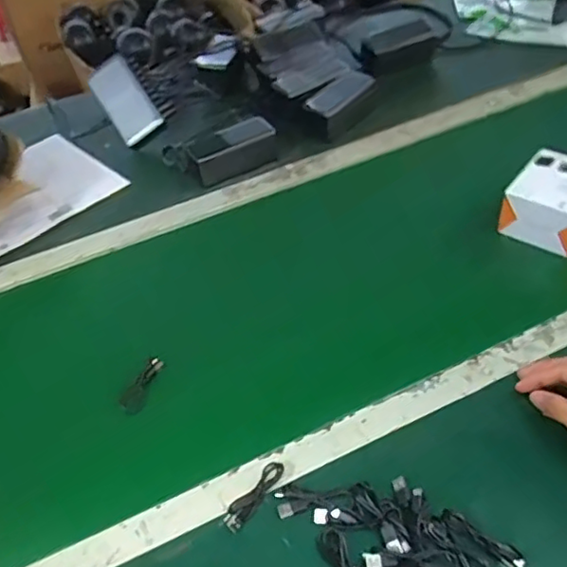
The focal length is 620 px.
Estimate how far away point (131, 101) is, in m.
0.980
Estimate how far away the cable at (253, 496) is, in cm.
59.1
